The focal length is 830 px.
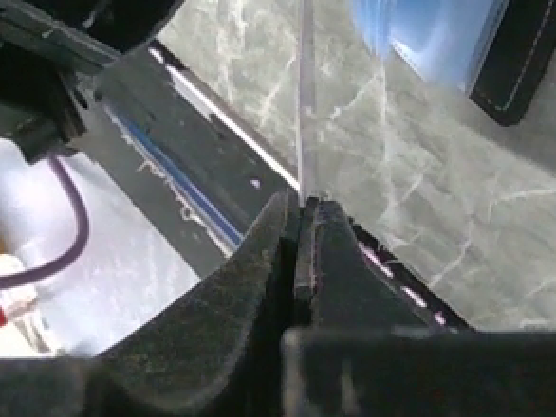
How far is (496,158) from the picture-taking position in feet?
0.691

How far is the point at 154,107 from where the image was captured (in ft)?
1.258

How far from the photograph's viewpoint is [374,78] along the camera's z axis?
237 millimetres

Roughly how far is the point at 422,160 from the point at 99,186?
299mm

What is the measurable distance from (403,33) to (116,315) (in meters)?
0.449

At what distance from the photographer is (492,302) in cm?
24.1

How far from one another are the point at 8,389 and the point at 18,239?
782mm

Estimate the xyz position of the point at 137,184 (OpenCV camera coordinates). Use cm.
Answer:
(-7.1, -1.3, 43.3)

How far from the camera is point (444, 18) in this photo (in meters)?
0.184

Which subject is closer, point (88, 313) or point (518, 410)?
point (518, 410)

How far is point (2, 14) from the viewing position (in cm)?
15.5

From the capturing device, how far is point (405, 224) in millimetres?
259

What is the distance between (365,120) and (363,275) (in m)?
0.155

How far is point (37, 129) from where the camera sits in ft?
0.594

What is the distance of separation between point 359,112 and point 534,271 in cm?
7.1

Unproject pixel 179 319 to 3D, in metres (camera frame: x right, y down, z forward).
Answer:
(-0.010, 0.011, 0.090)

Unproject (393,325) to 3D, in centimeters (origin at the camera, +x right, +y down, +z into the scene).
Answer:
(1.2, 1.2, 8.6)

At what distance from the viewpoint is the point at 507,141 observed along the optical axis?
0.670 ft

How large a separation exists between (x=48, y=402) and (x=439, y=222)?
0.218m

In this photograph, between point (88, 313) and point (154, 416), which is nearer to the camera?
point (154, 416)
